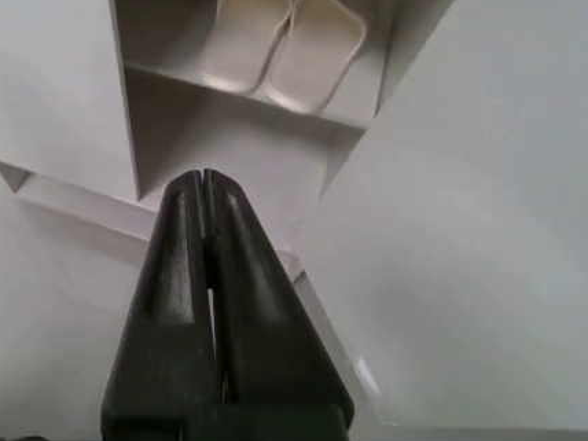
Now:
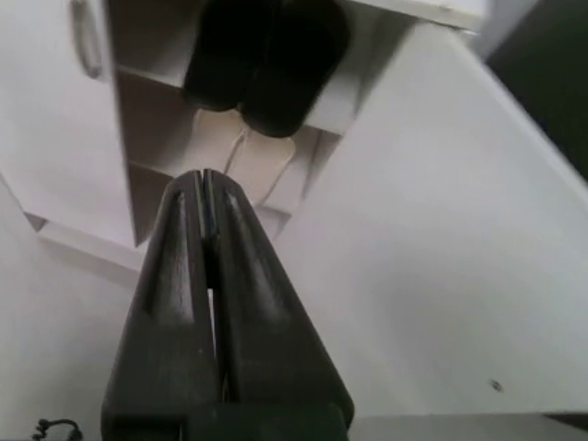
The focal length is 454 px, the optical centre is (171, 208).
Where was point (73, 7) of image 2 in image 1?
out of view
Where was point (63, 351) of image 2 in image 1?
[46, 342]
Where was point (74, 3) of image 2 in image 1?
out of view
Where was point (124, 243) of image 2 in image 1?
[124, 197]
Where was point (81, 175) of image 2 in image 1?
[56, 73]
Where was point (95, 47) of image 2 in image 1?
out of view
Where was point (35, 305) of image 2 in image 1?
[10, 285]
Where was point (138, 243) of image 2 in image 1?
[140, 196]
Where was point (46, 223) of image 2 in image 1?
[27, 178]
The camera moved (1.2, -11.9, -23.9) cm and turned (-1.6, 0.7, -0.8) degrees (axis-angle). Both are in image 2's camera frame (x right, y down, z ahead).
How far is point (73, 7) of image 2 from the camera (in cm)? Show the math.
In image 1: out of view, so can't triangulate
Depth by eye ≈ 43.3 cm
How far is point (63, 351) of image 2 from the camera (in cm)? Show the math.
In image 1: (46, 342)
Lens distortion: small
Corrected for the turn = (46, 342) rotated by (1.6, -0.7, 0.8) degrees = (39, 327)
Disparity in x = 39 - 63 = -24 px
Pixels from centre = 39 - 171 = -132 px
Depth = (focal length × move right - pixels from centre × move ahead) / disparity = (454 × 1.2 - (-132) × (-23.9)) / (-24) = (544.8 - 3154.8) / (-24) = -2610 / (-24) = 108.8 cm
